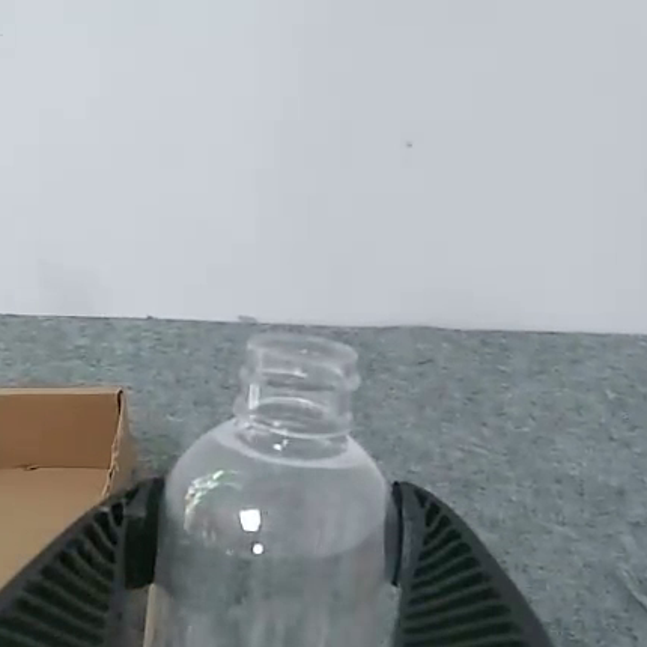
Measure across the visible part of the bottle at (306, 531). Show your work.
Physical size ≈ 4.0 cm
Edge pixels: (160, 526), (386, 534)
Size in the image = √((386 − 160)² + (534 − 526)²) = 226 px
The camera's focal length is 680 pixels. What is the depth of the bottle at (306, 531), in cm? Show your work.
Depth = focal length × physical size ÷ size in the image = 680 × 4.0 ÷ 226 = 12.0 cm
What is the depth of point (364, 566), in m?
0.118
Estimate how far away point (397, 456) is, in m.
0.381
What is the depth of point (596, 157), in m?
0.413
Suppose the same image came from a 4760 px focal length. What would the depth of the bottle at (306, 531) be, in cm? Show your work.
Depth = focal length × physical size ÷ size in the image = 4760 × 4.0 ÷ 226 = 84.2 cm
